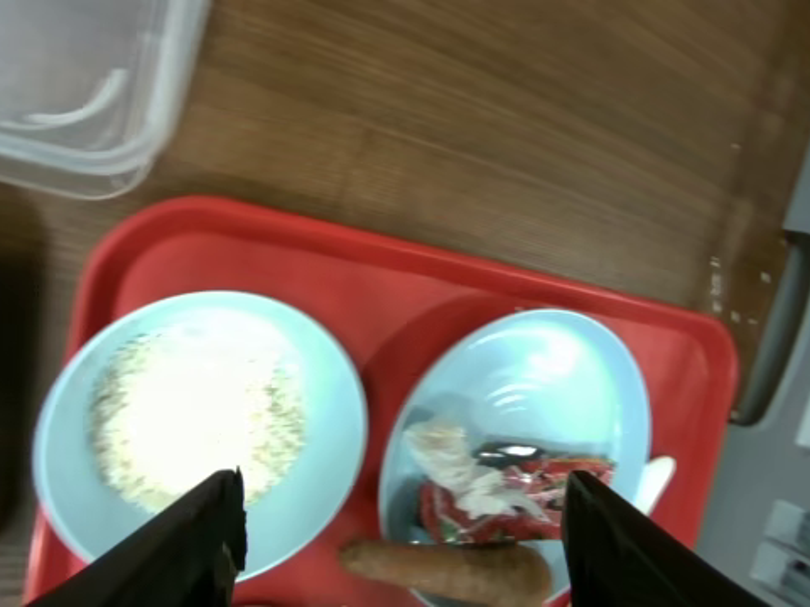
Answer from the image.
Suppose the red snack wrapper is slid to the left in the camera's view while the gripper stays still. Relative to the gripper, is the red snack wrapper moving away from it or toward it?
Toward it.
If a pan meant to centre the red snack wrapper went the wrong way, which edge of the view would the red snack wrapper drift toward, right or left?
Right.
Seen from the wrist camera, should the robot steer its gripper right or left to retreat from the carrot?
Left.
